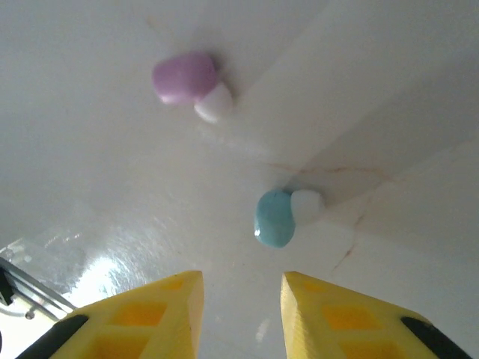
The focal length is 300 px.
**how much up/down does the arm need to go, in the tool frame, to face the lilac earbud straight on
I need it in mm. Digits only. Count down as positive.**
-60

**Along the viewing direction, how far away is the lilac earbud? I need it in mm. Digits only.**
88

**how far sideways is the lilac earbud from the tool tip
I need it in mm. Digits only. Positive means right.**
-17

